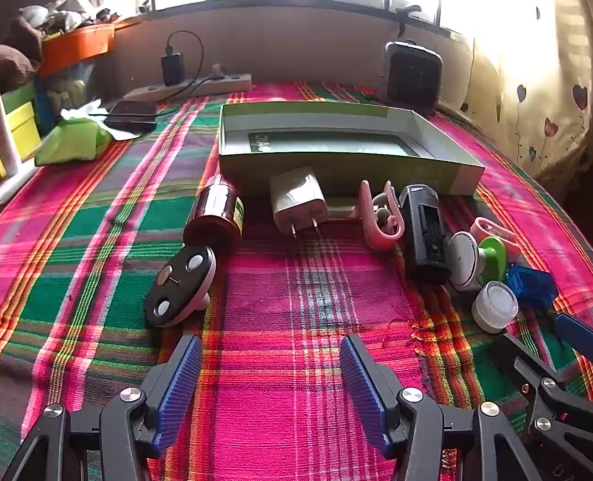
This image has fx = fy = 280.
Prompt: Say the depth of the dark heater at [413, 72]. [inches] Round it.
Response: roughly 16 in

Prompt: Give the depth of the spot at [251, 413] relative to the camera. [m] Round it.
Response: roughly 0.10 m

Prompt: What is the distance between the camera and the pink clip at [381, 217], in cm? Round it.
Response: roughly 17 cm

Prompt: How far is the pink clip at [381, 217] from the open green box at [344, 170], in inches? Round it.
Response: roughly 2 in

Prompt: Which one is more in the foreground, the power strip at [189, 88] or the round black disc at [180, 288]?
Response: the round black disc

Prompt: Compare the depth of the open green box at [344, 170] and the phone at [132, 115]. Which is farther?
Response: the phone

